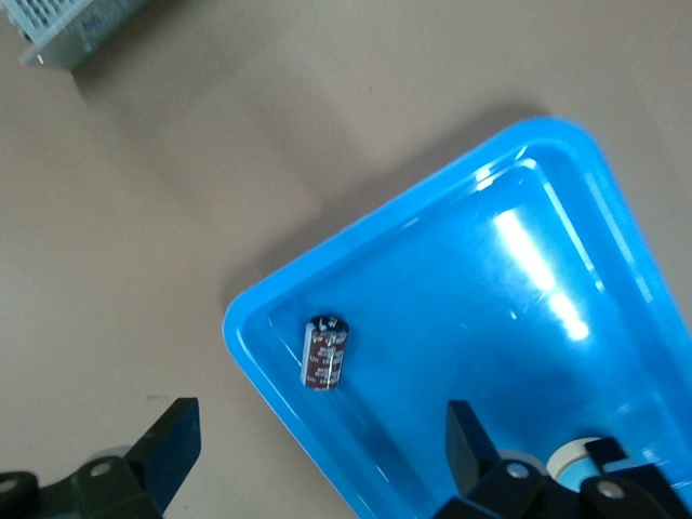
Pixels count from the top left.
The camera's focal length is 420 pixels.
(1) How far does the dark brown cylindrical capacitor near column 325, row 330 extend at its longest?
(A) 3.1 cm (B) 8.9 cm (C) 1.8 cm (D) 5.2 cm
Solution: (D)
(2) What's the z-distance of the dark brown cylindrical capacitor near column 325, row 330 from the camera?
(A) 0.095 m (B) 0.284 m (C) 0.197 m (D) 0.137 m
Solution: (B)
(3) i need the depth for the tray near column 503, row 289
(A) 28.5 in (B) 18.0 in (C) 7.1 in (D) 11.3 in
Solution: (D)
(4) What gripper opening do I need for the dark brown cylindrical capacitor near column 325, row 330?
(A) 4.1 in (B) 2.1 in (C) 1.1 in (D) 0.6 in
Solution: (C)
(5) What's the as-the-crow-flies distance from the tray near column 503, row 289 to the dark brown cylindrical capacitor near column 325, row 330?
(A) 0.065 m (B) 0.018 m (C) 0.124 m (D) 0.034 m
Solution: (C)
